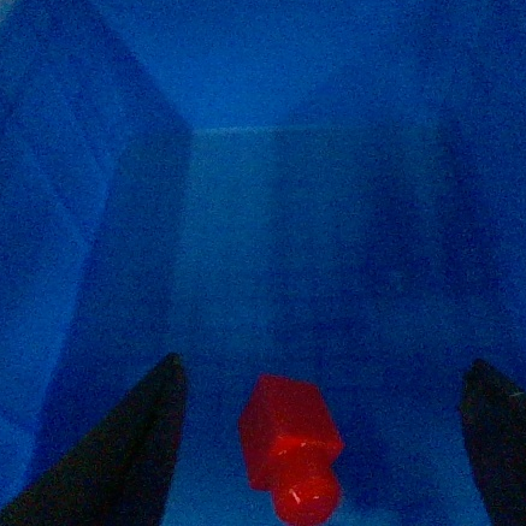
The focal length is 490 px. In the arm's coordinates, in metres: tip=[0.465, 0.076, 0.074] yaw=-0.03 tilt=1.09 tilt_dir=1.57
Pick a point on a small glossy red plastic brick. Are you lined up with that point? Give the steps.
Small glossy red plastic brick: pixel (290, 447)
Spot straight below the gripper: (312, 460)
Error right in the image ≈ -0.009 m
Error up in the image ≈ 0.005 m
Image right, in the arm's axes = (cos(yaw), sin(yaw)) = (cos(-0.03), sin(-0.03)) = (1.000, -0.030)
Image up, in the arm's axes = (-sin(yaw), cos(yaw)) = (0.030, 1.000)
Move = error right * image right + error up * image up = -0.009 * (1.000, -0.030) + 0.005 * (0.030, 1.000) = (-0.009, 0.005) m
Goal = tip + move = (0.465, 0.076) + (-0.009, 0.005) = (0.456, 0.081) m
Length of the move = sqrt((-0.009)^2 + 0.005^2) = 0.010 m
Lined up (within 0.02 m)? 0.010 < 0.02, so yes
